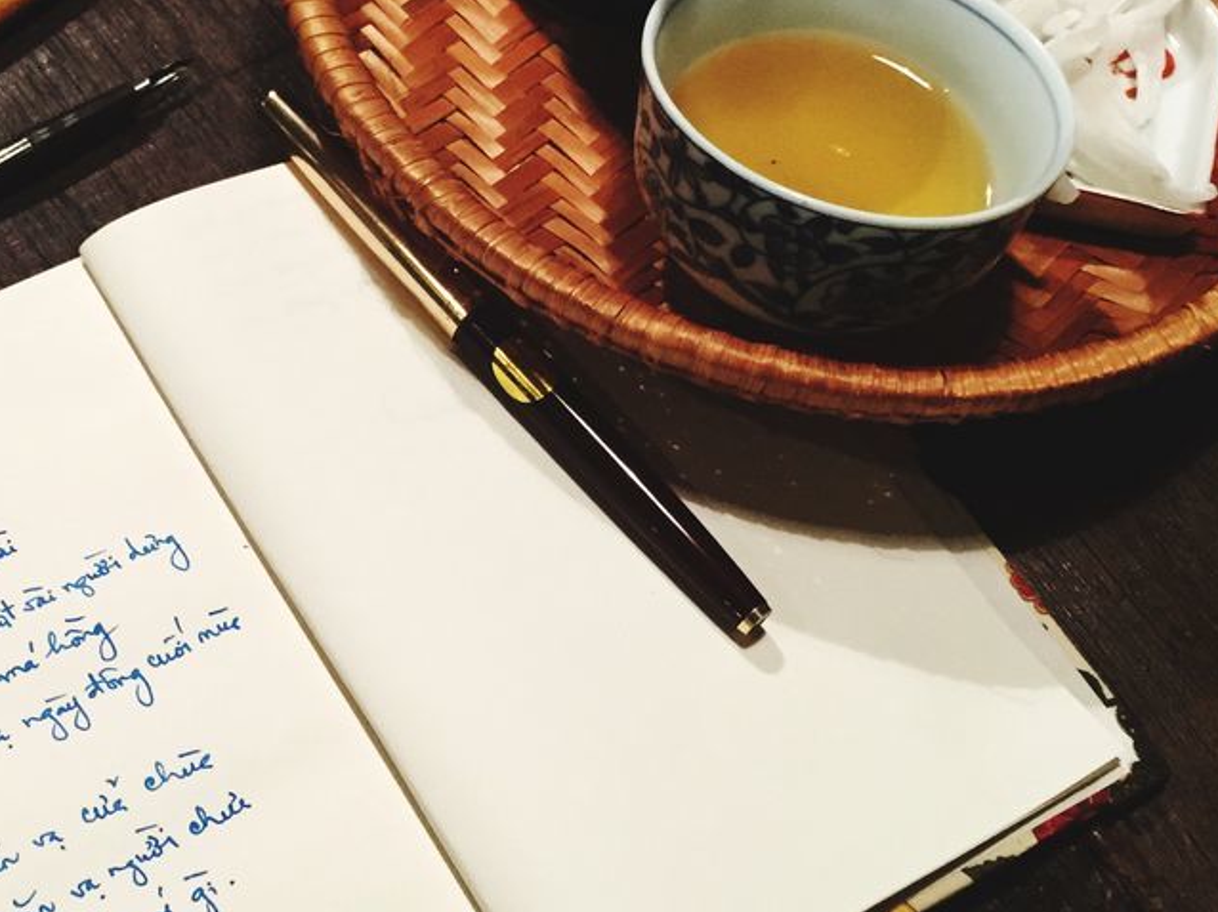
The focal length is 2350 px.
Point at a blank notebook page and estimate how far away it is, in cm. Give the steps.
Position in the image: (590, 643)
Endpoints: (92, 262), (949, 863)
Apparent size = sqrt((949 - 92)^2 + (863 - 262)^2) = 1047 px
Physical size: about 18.6 cm
Depth = focal length * physical size / apparent size = 2350 * 18.6 / 1047 = 41.7 cm
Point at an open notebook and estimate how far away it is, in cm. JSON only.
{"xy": [212, 792], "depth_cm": 40.4}
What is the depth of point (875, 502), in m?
0.44
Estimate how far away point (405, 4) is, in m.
0.48
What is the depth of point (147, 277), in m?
0.45
